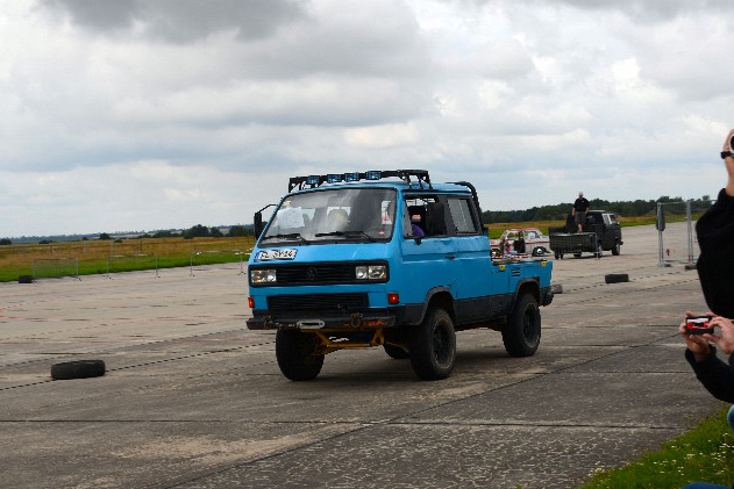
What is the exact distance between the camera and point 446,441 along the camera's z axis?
9581mm

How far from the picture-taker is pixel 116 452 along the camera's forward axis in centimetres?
993

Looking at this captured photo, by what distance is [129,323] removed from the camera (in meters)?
25.2

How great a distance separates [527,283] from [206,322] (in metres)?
10.2

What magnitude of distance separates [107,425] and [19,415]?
4.98ft

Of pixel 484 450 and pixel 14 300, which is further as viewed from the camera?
pixel 14 300

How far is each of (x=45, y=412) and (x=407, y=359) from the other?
5352 millimetres

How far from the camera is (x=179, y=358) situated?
1766 cm

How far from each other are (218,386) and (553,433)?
5436 mm

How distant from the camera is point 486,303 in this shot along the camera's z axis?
49.0ft

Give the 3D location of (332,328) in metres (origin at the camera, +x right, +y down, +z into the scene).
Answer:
(-0.38, 0.91, 13.21)

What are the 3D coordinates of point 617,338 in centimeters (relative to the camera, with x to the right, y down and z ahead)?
(360, 136, 1746)

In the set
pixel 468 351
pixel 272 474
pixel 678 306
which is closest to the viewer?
pixel 272 474

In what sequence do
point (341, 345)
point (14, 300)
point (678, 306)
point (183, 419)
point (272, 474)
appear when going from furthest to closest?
1. point (14, 300)
2. point (678, 306)
3. point (341, 345)
4. point (183, 419)
5. point (272, 474)

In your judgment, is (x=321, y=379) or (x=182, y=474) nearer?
(x=182, y=474)

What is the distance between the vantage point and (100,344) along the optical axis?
2067 centimetres

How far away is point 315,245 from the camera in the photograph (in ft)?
44.7

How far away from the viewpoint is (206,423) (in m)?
11.2

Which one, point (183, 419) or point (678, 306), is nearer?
point (183, 419)

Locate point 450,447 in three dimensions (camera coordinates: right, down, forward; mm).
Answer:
(645, 1567, 9331)

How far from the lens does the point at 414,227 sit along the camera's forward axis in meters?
14.0

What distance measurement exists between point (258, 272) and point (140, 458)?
4.38m

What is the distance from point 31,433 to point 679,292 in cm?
1825
